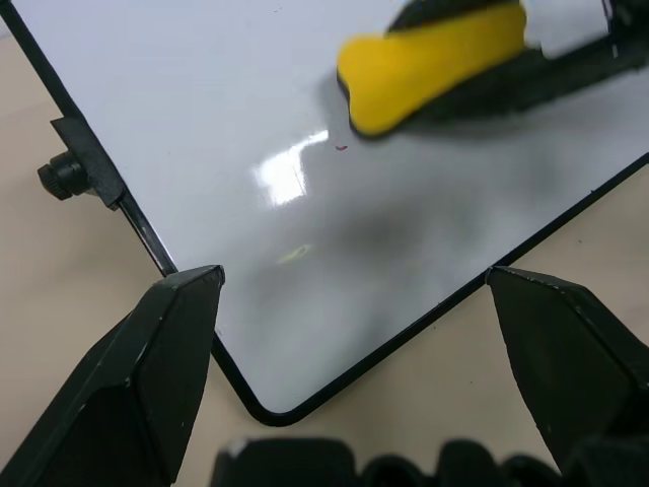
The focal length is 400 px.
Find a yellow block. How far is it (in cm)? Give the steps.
Location: (392, 73)
Endpoints: (349, 90), (523, 46)
Span in the image = sqrt((523 - 349)^2 + (90 - 46)^2) = 179 px
Real span ≈ 6.3 cm
Distance from the camera = focal length * real span / span in the image = 400 * 6.3 / 179 = 14.1 cm
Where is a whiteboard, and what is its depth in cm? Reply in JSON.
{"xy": [341, 235], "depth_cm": 14.4}
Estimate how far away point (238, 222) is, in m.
0.136
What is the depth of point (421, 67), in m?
0.141
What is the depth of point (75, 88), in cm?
12.8
